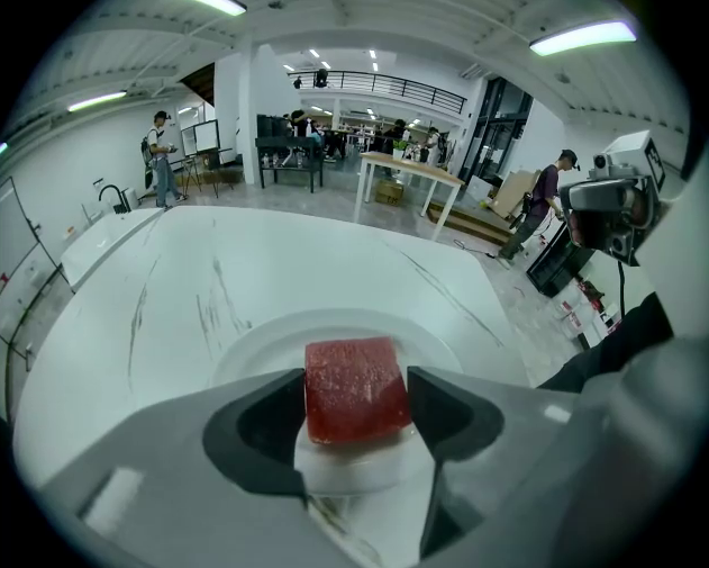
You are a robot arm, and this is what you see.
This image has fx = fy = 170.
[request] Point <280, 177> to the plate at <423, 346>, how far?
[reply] around 3988mm
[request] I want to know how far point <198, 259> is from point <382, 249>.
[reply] around 261mm
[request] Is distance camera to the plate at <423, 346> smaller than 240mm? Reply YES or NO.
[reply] YES
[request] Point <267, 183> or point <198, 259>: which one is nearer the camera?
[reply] point <198, 259>
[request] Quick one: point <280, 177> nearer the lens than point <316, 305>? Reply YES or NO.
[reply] NO
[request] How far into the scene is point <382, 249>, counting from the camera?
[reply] around 243mm
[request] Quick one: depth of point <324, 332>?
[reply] around 143mm
